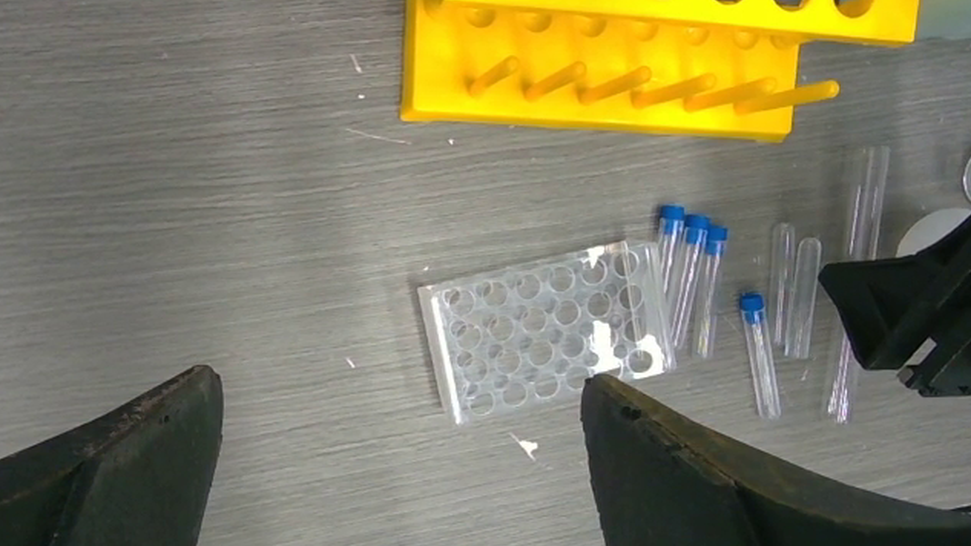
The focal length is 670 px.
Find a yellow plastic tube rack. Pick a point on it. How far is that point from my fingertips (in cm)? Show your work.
Where the fingertips would meet: pixel (399, 376), depth ≈ 14.9 cm
Yellow plastic tube rack: pixel (566, 78), depth ≈ 31.1 cm
Forward = object depth − fingertip depth = 31.1 − 14.9 = 16.2 cm
Right of the fingertips ≈ 7.6 cm
Down from the fingertips ≈ -12.1 cm
Distance = √(forward² + right² + down²) = √(16.2² + 7.6² + (-12.1)²) = 21.6 cm
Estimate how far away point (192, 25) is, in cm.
34.7
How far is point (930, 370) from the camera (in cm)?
32.3
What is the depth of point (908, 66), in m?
0.413
